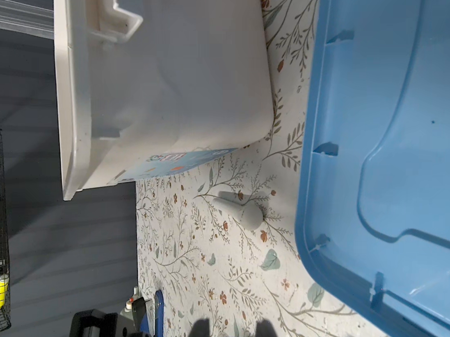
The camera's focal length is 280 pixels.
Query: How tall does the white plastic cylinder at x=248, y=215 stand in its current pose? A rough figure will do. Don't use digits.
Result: two centimetres
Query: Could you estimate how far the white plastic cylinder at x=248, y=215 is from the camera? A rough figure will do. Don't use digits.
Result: twenty-eight centimetres
